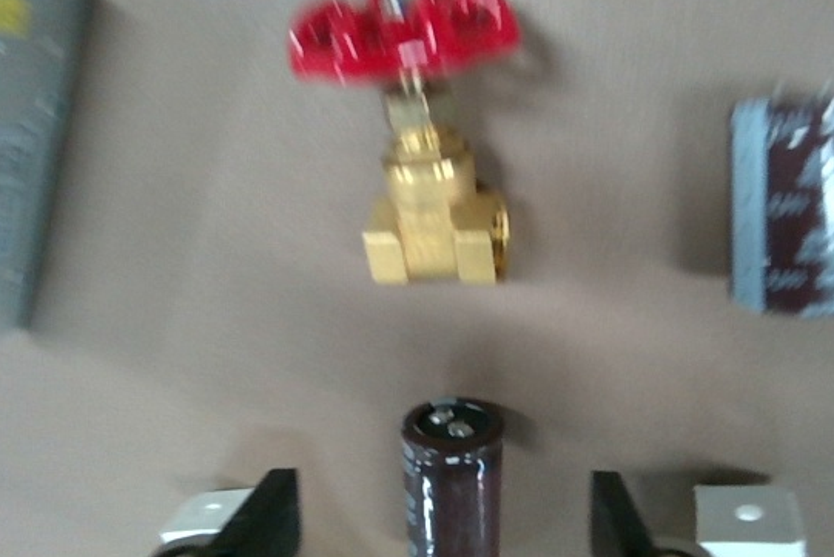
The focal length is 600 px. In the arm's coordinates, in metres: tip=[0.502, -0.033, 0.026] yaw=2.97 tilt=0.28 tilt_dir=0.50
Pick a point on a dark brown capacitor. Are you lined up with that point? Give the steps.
Dark brown capacitor: at (450, 434)
Spot straight below the gripper: (447, 502)
Error right in the picture ≈ -0.001 m
Error up in the picture ≈ 0.017 m
Picture right, in the arm's axes = (cos(yaw), sin(yaw)) = (cos(2.97), sin(2.97)) = (-0.985, 0.171)
Picture up, in the arm's axes = (-sin(yaw), cos(yaw)) = (-0.171, -0.985)
Move = error right · picture right + error up · picture up = -0.001 · (-0.985, 0.171) + 0.017 · (-0.171, -0.985) = (-0.002, -0.017) m
New position = tip + move = (0.502, -0.033) + (-0.002, -0.017) = (0.500, -0.050) m
Length of the move = √((-0.002)² + (-0.017)²) = 0.017 m
Lined up (within 0.02 m)? 0.017 < 0.02, so yes
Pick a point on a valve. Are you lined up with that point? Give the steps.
Valve: at (440, 226)
Spot straight below the gripper: (447, 502)
Error right in the picture ≈ 0.000 m
Error up in the picture ≈ 0.078 m
Picture right, in the arm's axes = (cos(yaw), sin(yaw)) = (cos(2.97), sin(2.97)) = (-0.985, 0.171)
Picture up, in the arm's axes = (-sin(yaw), cos(yaw)) = (-0.171, -0.985)
Move = error right · picture right + error up · picture up = 0.000 · (-0.985, 0.171) + 0.078 · (-0.171, -0.985) = (-0.013, -0.077) m
New position = tip + move = (0.502, -0.033) + (-0.013, -0.077) = (0.489, -0.110) m
Length of the move = √((-0.013)² + (-0.077)²) = 0.078 m
Lined up (within 0.02 m)? 0.078 ≥ 0.02, so no
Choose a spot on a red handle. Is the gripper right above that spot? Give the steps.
Red handle: at (443, 31)
Spot straight below the gripper: (447, 502)
Error right in the picture ≈ 0.009 m
Error up in the picture ≈ 0.120 m
Picture right, in the arm's axes = (cos(yaw), sin(yaw)) = (cos(2.97), sin(2.97)) = (-0.985, 0.171)
Picture up, in the arm's axes = (-sin(yaw), cos(yaw)) = (-0.171, -0.985)
Move = error right · picture right + error up · picture up = 0.009 · (-0.985, 0.171) + 0.120 · (-0.171, -0.985) = (-0.029, -0.117) m
New position = tip + move = (0.502, -0.033) + (-0.029, -0.117) = (0.473, -0.150) m
Length of the move = √((-0.029)² + (-0.117)²) = 0.121 m
Lined up (within 0.02 m)? 0.121 ≥ 0.02, so no
